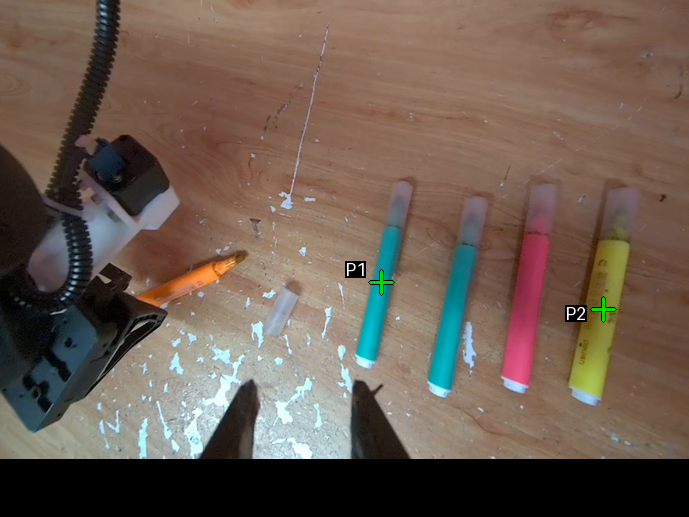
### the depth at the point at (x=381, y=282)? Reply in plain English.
Close to 0.227 m.

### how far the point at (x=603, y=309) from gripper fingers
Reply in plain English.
Something like 0.214 m.

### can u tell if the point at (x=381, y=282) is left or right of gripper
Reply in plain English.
It's right for the point at (x=381, y=282).

